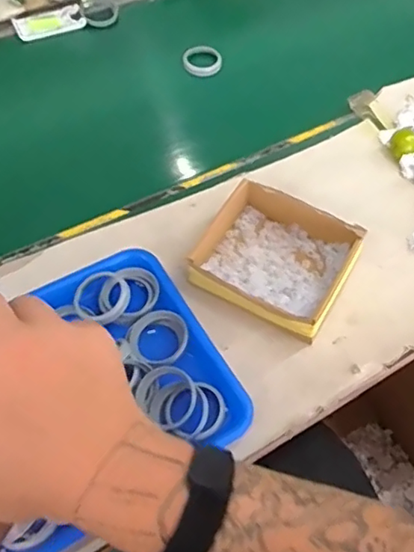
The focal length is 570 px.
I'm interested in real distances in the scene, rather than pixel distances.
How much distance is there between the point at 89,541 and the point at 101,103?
80.4 centimetres

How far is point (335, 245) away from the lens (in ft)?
2.260

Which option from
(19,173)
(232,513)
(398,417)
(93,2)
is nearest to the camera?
(232,513)

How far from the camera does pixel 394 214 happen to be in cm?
72.9

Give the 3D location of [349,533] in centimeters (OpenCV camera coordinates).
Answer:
(7.3, 13.2, 28.8)

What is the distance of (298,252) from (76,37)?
0.589m

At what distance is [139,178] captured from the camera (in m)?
1.214

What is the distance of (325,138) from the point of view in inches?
31.58

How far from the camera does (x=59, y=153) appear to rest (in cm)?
112.1

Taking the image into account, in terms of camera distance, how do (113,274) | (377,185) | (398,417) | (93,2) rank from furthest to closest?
(398,417), (93,2), (377,185), (113,274)

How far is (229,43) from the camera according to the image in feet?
3.995

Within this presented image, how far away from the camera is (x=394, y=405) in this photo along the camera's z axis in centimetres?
137.8

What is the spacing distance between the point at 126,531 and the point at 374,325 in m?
0.419

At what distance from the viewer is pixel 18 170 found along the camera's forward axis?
1.092m

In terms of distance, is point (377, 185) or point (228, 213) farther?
point (377, 185)

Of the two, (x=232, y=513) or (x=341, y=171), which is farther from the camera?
(x=341, y=171)

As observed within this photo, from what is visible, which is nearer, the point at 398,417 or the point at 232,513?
the point at 232,513

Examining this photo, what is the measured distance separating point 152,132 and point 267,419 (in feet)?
2.467

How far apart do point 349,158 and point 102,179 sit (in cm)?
57.5

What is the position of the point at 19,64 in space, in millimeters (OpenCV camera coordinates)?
(-307, -353, 980)

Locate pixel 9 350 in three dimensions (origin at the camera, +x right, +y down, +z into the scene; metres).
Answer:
(-0.099, 0.037, 0.304)

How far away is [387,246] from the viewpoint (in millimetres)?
702

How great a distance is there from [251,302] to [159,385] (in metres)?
0.132
